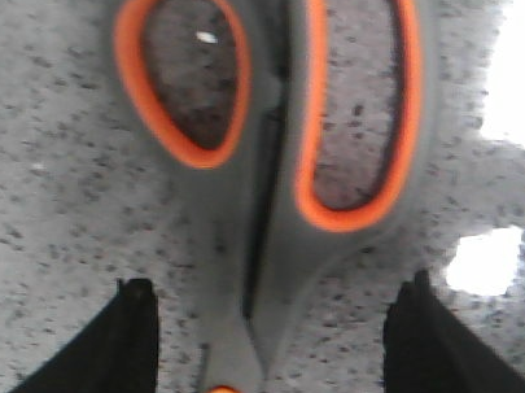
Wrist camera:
The gripper's remaining advance to be level with the scissors is 0.037 meters.
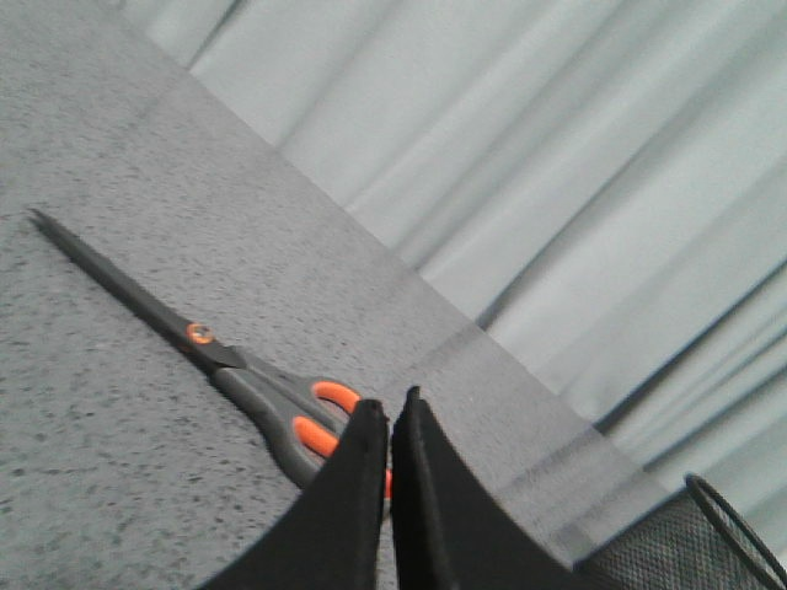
The gripper's remaining advance to be level with the scissors is 0.131 meters.
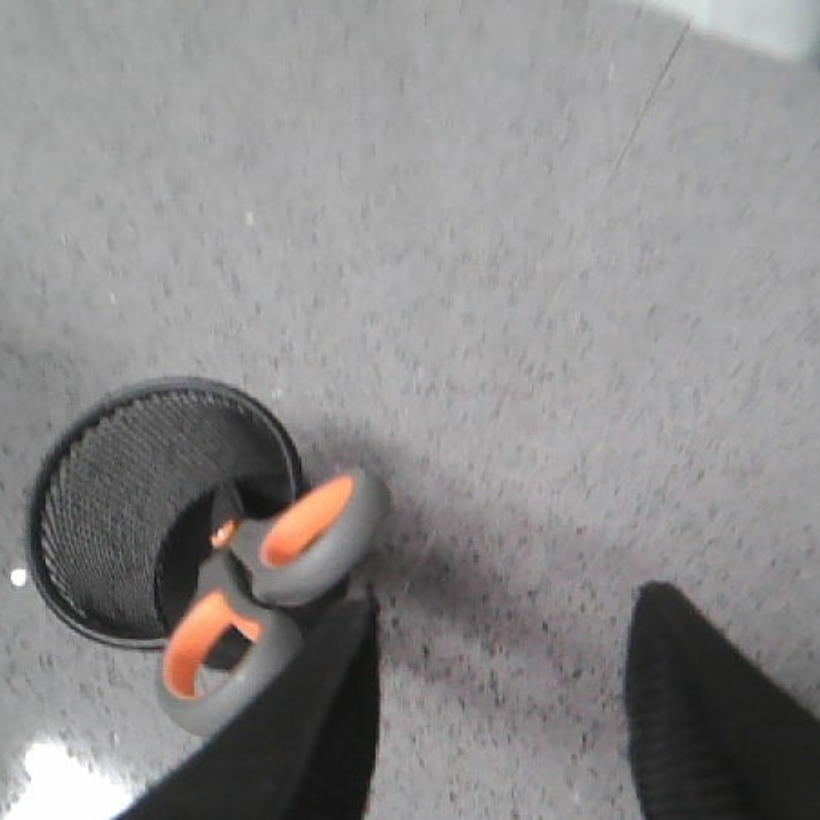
The gripper's remaining advance to be level with the scissors is 0.103 meters.
